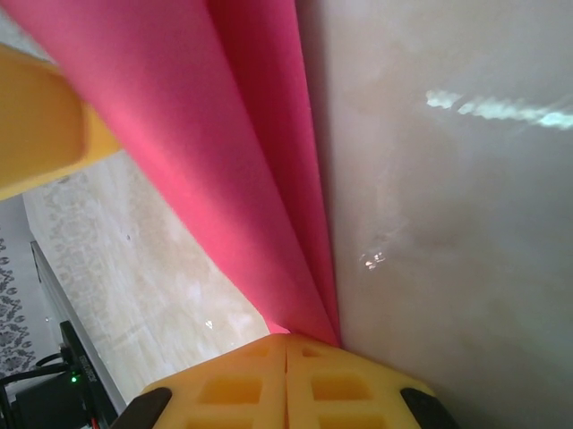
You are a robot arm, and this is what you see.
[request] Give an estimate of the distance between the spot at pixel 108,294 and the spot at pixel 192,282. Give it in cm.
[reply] Just about 14.4 centimeters.
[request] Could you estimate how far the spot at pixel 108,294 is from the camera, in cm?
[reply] 24.6 centimeters, roughly.
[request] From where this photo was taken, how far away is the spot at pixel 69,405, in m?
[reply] Around 0.350 meters.
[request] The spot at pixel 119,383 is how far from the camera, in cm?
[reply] I'd say 28.7 centimeters.
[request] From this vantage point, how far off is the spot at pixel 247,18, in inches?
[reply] Looks like 2.6 inches.
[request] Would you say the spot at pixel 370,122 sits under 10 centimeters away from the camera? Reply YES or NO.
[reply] YES
